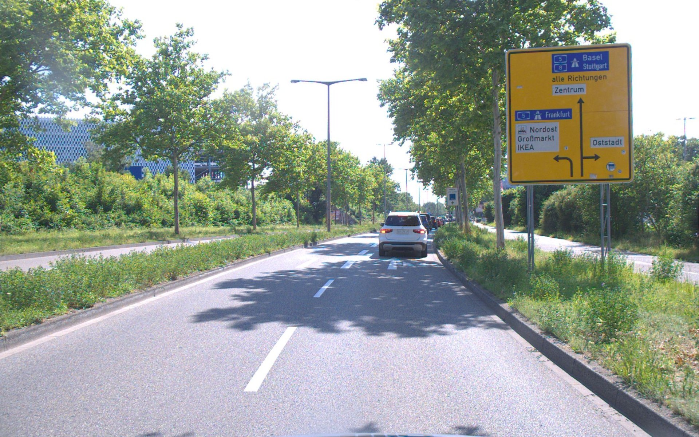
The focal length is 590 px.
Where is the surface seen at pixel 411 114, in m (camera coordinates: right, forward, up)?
(3.35, 34.88, 5.70)

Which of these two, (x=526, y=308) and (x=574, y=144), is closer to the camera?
(x=526, y=308)

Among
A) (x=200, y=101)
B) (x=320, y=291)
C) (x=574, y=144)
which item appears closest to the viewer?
(x=320, y=291)

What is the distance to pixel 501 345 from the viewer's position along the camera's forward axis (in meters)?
7.20

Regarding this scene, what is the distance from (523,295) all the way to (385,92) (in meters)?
25.7

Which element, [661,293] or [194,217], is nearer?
[661,293]

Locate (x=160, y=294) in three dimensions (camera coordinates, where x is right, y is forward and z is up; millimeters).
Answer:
(-3654, 11027, -1416)

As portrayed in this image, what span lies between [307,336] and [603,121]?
9.64 metres

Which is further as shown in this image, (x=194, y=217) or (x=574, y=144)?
(x=194, y=217)

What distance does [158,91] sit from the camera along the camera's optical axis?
34.4m

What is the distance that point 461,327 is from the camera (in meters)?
8.32

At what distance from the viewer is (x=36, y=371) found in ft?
18.8

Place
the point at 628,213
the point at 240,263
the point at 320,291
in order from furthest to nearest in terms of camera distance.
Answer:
the point at 628,213 > the point at 240,263 > the point at 320,291

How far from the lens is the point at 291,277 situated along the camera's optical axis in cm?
1472

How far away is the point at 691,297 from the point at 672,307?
1.47m

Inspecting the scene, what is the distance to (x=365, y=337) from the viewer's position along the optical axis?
298 inches

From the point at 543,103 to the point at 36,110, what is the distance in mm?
20423

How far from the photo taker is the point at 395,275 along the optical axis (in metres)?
15.6

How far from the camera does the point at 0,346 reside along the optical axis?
20.8 ft

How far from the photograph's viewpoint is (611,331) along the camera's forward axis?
6.21 metres

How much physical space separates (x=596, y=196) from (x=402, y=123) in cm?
1127

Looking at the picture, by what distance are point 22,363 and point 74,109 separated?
22.1m

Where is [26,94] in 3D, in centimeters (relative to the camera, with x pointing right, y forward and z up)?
(-1161, 2078, 406)
